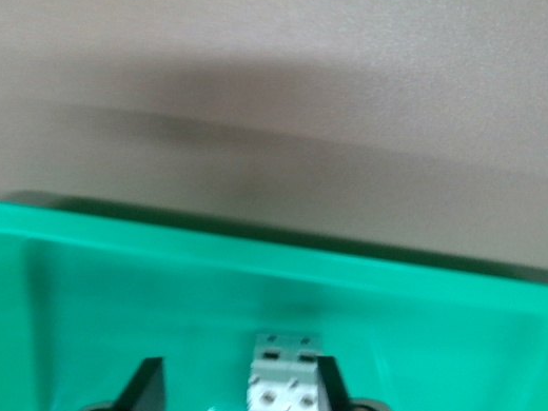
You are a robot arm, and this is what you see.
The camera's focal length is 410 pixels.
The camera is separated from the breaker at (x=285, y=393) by 18.4cm.
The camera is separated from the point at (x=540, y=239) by 19.9cm.
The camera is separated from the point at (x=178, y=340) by 22.6cm.
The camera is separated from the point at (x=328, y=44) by 17.7cm.
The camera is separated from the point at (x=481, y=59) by 17.6cm.
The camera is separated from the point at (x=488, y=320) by 21.2cm.
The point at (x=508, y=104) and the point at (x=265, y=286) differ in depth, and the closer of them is the point at (x=508, y=104).
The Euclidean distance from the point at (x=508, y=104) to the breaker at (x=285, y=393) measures 16.3cm.
